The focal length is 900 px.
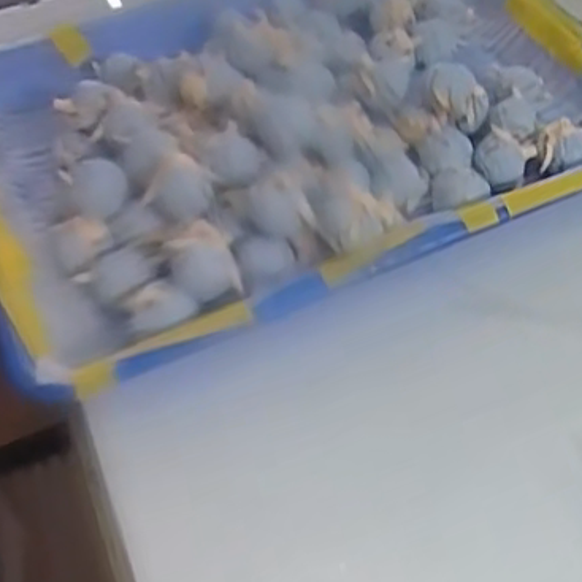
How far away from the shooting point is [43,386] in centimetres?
35.3

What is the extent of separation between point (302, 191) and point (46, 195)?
0.413 ft

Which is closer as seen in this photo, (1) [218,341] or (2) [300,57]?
(1) [218,341]

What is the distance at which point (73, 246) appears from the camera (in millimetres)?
411

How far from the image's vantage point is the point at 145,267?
39.9 cm

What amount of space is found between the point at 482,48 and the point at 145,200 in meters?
0.212

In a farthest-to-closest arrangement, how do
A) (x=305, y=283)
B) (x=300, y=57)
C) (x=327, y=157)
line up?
(x=300, y=57) > (x=327, y=157) > (x=305, y=283)

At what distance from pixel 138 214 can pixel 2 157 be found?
0.295ft

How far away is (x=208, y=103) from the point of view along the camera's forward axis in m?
0.440

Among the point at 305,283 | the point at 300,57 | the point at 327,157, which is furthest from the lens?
the point at 300,57

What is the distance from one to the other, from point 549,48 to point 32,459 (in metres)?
0.900

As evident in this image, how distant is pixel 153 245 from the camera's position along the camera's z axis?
40.1cm

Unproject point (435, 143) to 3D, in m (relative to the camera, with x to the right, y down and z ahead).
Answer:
(0.070, -0.072, 0.431)

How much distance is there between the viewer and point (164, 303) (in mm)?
380

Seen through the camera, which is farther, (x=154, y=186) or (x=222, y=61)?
(x=222, y=61)

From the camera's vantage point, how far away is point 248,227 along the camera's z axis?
40.3 cm

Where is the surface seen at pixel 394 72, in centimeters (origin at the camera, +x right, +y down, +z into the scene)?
(5.1, -10.9, 44.3)

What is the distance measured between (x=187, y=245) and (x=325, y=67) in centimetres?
13.9

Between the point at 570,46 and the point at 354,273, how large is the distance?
0.193 metres

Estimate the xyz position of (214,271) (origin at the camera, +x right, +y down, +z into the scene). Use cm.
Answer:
(-3.2, -0.8, 38.6)

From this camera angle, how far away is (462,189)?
417mm

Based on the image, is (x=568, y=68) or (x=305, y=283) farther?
(x=568, y=68)

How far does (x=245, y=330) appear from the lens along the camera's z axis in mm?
382
